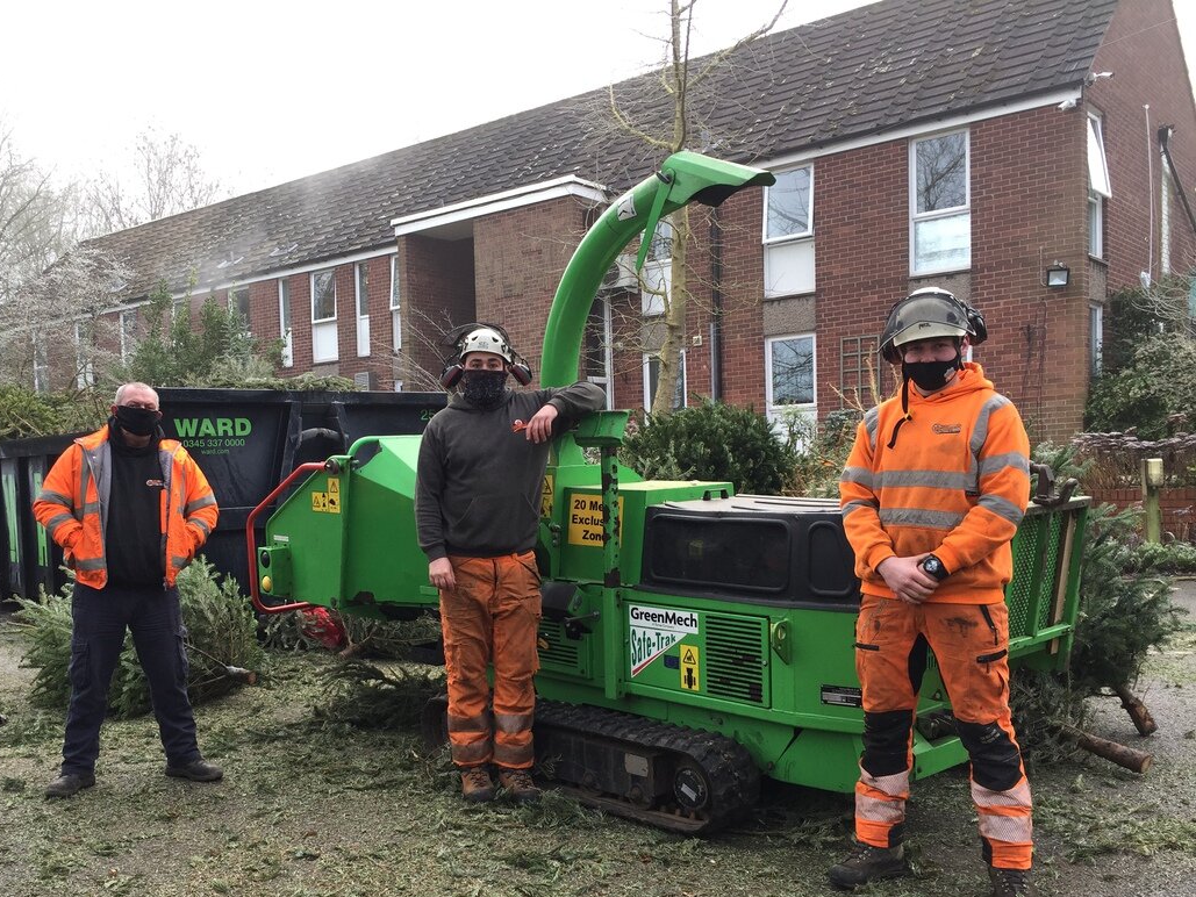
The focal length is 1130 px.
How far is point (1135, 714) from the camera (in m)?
5.844
